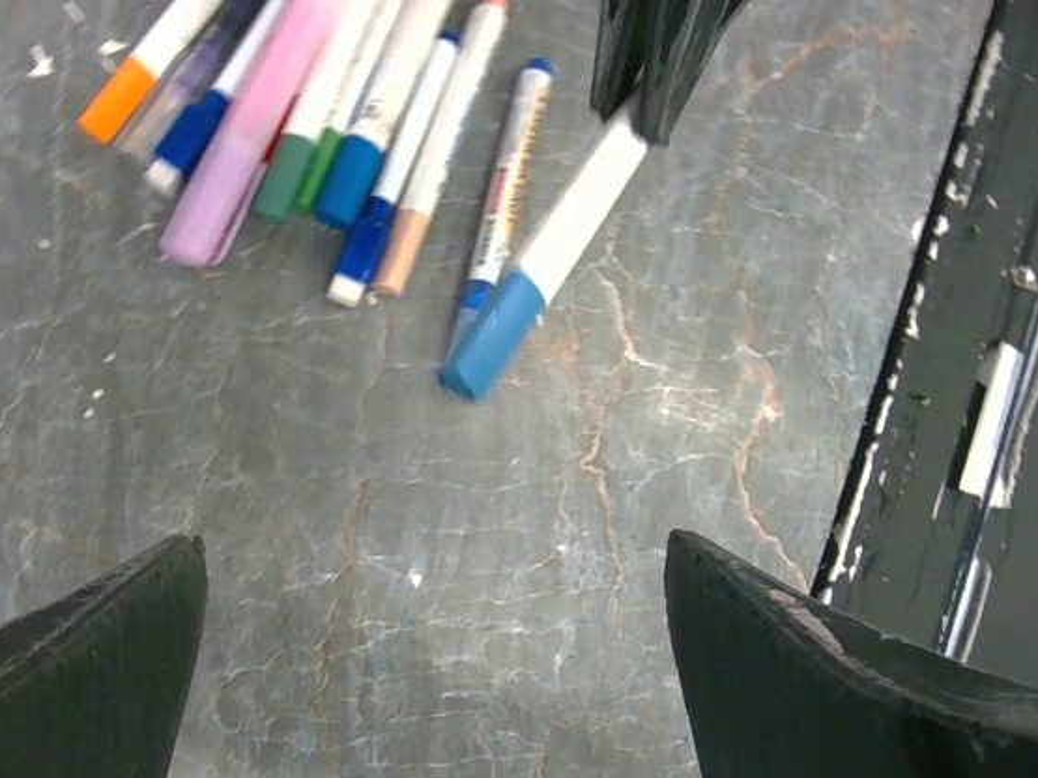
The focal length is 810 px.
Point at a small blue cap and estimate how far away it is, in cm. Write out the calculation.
Position in the image: (184, 141)
Opposite edges: (170, 165), (218, 93)
Size in the image = √((218 − 170)² + (165 − 93)²) = 87 px
Actual size ≈ 3.1 cm
Depth = focal length × actual size ÷ size in the image = 810 × 3.1 ÷ 87 = 28.9 cm
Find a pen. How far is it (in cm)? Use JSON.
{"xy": [548, 257], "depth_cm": 18.1}
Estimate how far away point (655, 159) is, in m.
0.327
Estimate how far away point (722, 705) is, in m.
0.118
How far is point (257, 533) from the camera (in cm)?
29.4
